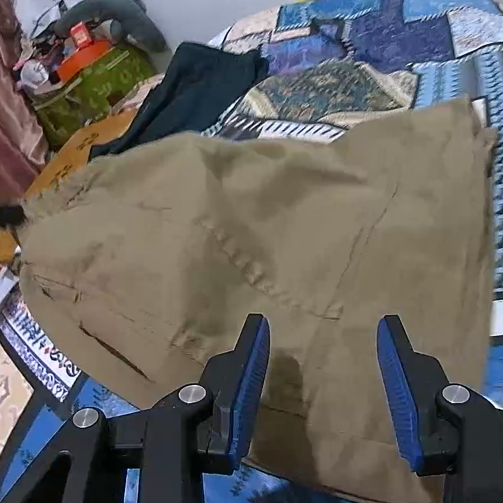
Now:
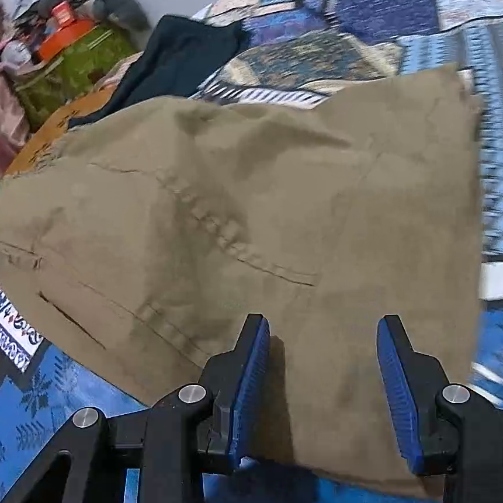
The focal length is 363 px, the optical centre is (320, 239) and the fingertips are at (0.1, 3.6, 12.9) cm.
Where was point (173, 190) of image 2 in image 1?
[200, 227]
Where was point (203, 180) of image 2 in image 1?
[228, 218]
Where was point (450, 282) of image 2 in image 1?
[460, 316]
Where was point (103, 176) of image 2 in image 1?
[133, 213]
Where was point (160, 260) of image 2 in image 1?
[192, 291]
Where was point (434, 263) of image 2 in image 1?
[446, 299]
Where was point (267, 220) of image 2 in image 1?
[291, 256]
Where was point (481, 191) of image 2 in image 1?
[493, 228]
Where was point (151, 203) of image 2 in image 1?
[179, 239]
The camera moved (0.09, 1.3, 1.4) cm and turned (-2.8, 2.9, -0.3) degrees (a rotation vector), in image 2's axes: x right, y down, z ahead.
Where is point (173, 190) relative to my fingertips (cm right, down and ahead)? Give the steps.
Same point in image 1: (200, 227)
Lens distortion: too large to triangulate
Depth by eye ≈ 15.8 cm
Right of the camera ≈ -6.9 cm
Down from the camera ≈ -2.3 cm
Offset = (right, down, depth) − fingertips = (-6.9, -2.3, 15.8) − (0.1, 3.6, 12.9) = (-7.0, -5.9, 2.9) cm
Between the fingers? no
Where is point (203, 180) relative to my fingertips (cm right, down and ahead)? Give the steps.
Same point in image 1: (228, 218)
Lens distortion: too large to triangulate
Depth by eye ≈ 17.4 cm
Right of the camera ≈ -5.9 cm
Down from the camera ≈ -3.0 cm
Offset = (right, down, depth) − fingertips = (-5.9, -3.0, 17.4) − (0.1, 3.6, 12.9) = (-6.0, -6.6, 4.5) cm
Between the fingers? no
